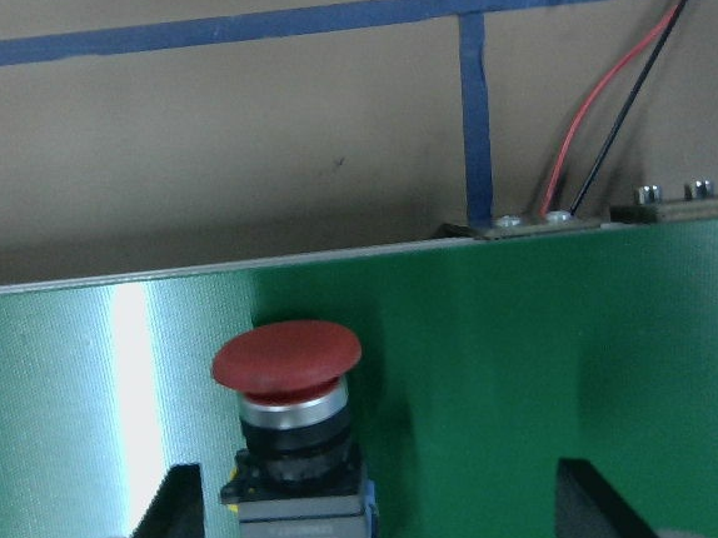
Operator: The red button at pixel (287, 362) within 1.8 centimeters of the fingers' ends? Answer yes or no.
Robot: No.
